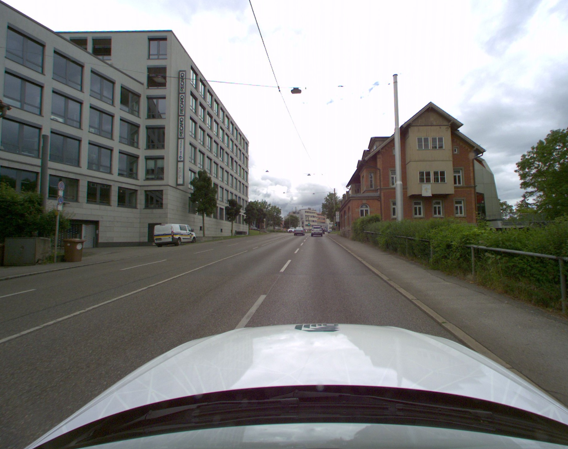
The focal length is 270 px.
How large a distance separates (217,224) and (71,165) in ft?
69.4

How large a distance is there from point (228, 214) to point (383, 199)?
26613mm

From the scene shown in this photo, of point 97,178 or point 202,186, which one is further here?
point 202,186

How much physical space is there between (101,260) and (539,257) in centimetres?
1690

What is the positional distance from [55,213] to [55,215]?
22cm

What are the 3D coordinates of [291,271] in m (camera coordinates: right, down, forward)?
(0.30, 1.54, 8.93)

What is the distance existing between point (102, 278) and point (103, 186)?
74.5ft

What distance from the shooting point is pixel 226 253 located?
15484 mm

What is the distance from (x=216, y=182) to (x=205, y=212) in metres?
11.5

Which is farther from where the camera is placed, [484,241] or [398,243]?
[398,243]

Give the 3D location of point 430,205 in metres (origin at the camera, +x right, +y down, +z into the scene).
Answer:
(15.70, -2.00, 27.00)

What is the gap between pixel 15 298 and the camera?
672 centimetres

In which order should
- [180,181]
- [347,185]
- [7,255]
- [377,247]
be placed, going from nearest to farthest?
[7,255]
[377,247]
[180,181]
[347,185]

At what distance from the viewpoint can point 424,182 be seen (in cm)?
2709

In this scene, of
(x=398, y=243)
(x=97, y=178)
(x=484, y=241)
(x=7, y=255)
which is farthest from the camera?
(x=97, y=178)

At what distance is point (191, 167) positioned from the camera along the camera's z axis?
35.9m

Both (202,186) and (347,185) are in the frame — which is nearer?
(202,186)

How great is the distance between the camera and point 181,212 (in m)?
33.2

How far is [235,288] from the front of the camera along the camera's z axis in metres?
6.74

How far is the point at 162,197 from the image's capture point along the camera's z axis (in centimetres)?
3647

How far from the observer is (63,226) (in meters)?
14.0

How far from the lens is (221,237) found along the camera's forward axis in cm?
3951

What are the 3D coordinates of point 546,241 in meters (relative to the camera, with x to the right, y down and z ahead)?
(4.63, 0.30, 4.24)
